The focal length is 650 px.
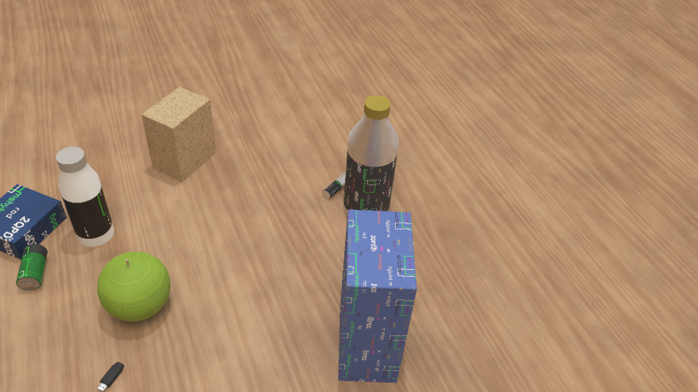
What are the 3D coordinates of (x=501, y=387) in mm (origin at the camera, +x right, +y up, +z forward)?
(164, -207, 696)

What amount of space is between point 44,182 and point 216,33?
1.438 feet

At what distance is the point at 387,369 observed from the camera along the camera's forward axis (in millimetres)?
672

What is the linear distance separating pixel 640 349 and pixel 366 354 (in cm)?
32.9

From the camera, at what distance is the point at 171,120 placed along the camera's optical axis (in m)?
0.835

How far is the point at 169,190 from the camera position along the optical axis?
878mm

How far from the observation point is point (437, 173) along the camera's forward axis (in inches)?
36.81

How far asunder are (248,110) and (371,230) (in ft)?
1.512

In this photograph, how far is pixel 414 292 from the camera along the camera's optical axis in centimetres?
58.0

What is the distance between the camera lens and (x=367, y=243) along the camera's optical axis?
61.1 cm

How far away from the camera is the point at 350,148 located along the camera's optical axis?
78.2 centimetres

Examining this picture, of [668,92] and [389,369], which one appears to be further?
[668,92]

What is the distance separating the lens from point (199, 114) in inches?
33.96

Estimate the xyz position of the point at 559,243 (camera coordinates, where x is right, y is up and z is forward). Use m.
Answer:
(0.277, -0.062, 0.851)

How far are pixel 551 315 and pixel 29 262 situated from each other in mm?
612

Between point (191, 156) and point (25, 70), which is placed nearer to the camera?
point (191, 156)

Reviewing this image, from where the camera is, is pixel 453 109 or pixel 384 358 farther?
pixel 453 109
